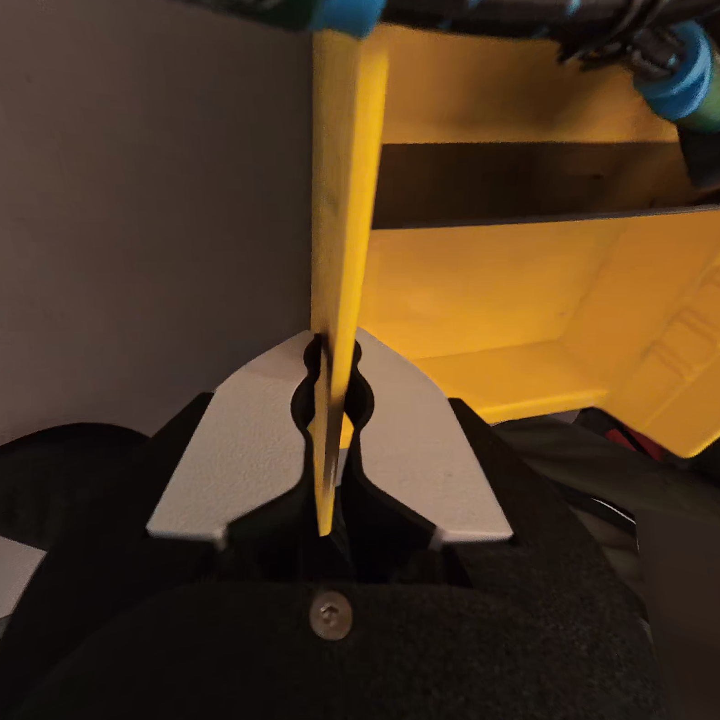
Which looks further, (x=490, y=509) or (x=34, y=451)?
(x=34, y=451)

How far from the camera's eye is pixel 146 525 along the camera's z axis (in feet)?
0.202

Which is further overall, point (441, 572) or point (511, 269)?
point (511, 269)

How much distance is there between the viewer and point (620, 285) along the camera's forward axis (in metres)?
0.227

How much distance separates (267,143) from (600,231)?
181 mm

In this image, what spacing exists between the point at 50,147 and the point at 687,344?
11.99 inches

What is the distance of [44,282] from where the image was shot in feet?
0.496

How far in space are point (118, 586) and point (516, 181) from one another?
0.154m

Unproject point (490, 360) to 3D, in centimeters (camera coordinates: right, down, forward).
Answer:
(8.5, 0.0, 25.1)

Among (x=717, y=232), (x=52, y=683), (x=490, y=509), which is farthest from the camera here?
(x=717, y=232)

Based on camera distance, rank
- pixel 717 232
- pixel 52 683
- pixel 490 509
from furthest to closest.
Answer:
pixel 717 232 → pixel 490 509 → pixel 52 683

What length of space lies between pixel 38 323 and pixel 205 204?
0.327 ft

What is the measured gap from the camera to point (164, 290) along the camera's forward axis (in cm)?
17.0

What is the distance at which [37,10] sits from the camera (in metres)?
0.101

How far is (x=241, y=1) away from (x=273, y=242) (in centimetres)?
13.3

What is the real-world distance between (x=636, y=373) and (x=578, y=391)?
0.107 feet

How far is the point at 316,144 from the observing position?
0.131 m

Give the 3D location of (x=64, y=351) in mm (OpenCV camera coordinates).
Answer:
(-151, -4, 176)

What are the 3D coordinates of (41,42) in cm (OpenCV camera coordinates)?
(-9.9, -9.8, 10.6)

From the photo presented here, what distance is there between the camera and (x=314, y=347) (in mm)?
118

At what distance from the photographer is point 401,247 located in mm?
185

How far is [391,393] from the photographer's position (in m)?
0.097
